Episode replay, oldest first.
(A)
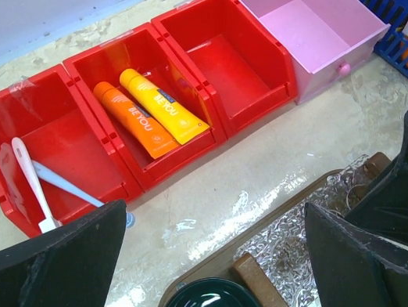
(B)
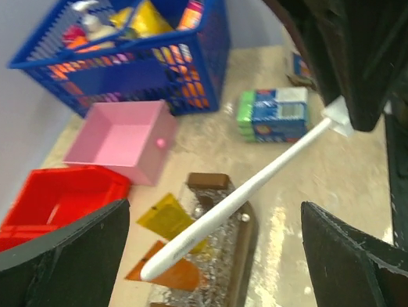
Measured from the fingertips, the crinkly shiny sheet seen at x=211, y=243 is 24.3 centimeters away.
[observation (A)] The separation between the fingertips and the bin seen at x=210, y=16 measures 37.4 centimeters.
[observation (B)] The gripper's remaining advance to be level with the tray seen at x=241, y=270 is 8.2 centimeters.
